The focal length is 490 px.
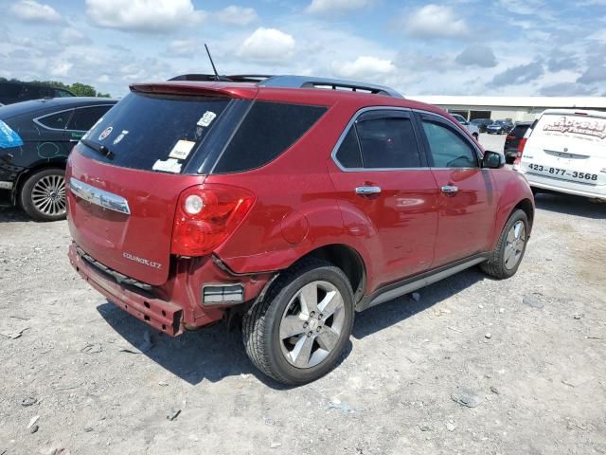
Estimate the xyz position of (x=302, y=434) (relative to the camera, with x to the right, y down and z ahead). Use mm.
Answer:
(-3, 1155, 2713)

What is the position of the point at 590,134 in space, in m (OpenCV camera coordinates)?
(5.03, -1.63, 8.50)

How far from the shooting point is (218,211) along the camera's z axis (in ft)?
8.29

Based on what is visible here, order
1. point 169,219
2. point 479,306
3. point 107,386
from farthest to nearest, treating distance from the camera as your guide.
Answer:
point 479,306
point 107,386
point 169,219

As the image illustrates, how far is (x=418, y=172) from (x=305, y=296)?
1.39 metres

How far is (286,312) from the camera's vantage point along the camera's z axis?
292 cm

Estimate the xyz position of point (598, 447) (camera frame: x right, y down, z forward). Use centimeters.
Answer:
(166, 123, 272)

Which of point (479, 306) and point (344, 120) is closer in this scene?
point (344, 120)

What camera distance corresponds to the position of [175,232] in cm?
255

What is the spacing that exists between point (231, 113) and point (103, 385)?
1.87 metres

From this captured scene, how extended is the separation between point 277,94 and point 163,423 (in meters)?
2.02

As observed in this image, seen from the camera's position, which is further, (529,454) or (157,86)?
(157,86)

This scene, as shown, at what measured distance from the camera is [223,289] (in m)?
2.62

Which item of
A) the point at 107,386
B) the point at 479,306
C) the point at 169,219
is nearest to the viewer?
the point at 169,219

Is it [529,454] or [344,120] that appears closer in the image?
[529,454]

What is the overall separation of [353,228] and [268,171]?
72cm

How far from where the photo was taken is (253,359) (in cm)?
295

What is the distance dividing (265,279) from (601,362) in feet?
8.93

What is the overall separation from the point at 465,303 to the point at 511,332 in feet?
2.01

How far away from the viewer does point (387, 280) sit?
11.8ft

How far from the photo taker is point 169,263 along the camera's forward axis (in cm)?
260

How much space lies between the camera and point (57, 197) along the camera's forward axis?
21.4 ft

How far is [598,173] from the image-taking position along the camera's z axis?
820 centimetres
